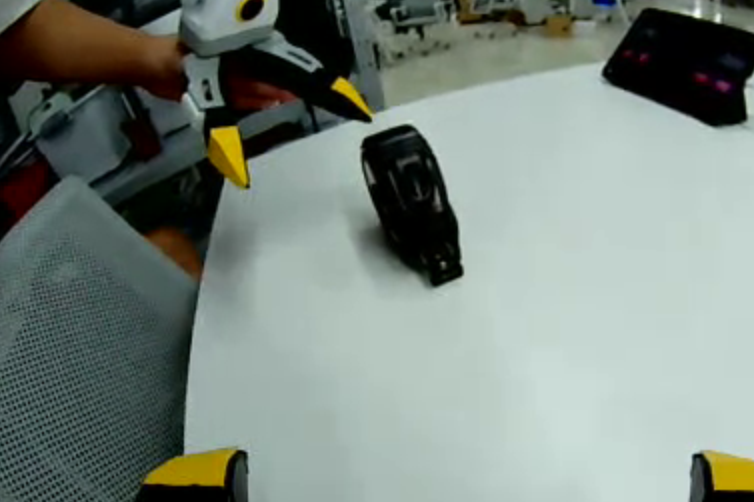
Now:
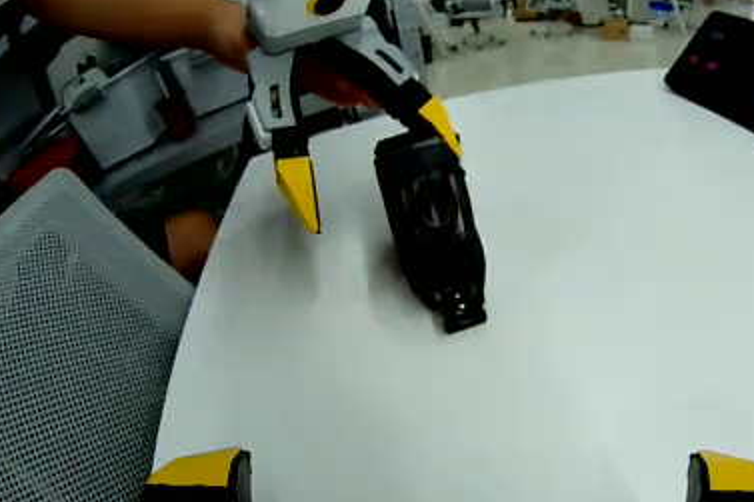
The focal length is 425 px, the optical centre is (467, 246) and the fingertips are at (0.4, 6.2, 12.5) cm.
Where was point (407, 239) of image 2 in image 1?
[392, 213]
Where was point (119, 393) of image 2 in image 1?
[141, 381]
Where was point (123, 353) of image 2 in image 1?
[139, 345]
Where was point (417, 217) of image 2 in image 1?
[403, 192]
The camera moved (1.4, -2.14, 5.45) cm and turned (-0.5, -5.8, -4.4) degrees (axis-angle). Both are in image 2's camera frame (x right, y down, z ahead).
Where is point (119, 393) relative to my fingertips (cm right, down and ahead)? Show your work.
Match in image 1: (141, 381)
Lens distortion: too large to triangulate
Estimated depth ~ 19.7 cm
Right of the camera ~ -22.9 cm
Down from the camera ~ 9.6 cm
Offset = (right, down, depth) - fingertips = (-22.9, 9.6, 19.7) - (0.4, 6.2, 12.5) = (-23.3, 3.4, 7.2) cm
Between the fingers? no
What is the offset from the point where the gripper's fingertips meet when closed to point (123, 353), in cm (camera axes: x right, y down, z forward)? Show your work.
Match in image 1: (139, 345)
Lens distortion: too large to triangulate
Estimated depth ~ 21.8 cm
Right of the camera ~ -24.1 cm
Down from the camera ~ 7.4 cm
Offset = (right, down, depth) - fingertips = (-24.1, 7.4, 21.8) - (0.4, 6.2, 12.5) = (-24.5, 1.2, 9.3) cm
Between the fingers? no
